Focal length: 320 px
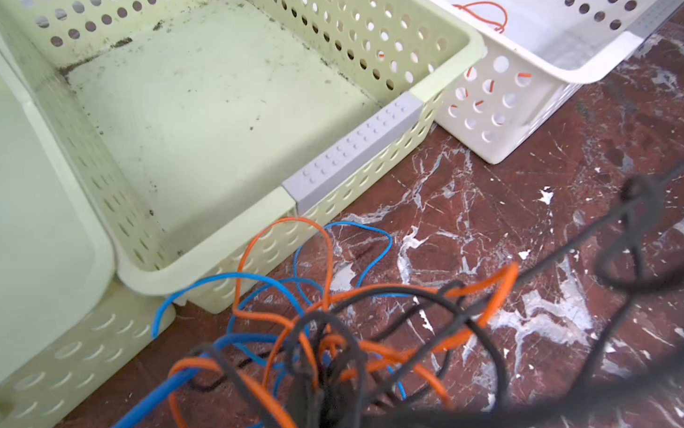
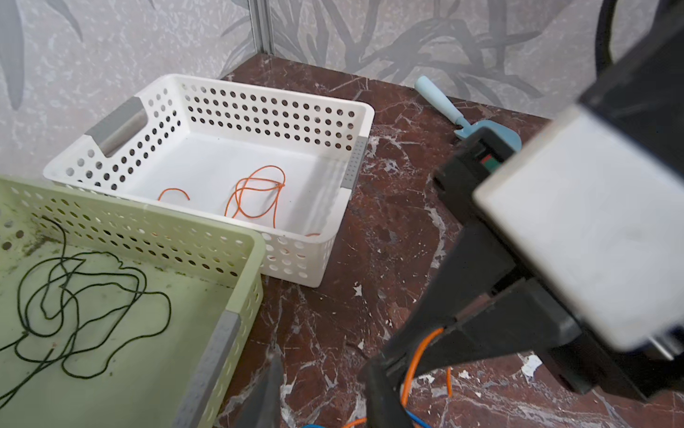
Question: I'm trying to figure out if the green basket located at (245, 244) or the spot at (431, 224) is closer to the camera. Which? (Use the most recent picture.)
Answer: the green basket located at (245, 244)

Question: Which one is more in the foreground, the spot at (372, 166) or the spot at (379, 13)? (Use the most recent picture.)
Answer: the spot at (372, 166)

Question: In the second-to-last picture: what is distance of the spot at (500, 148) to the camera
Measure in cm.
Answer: about 22.6 centimeters

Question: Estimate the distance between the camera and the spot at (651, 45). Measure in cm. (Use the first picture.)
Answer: about 32.2 centimeters

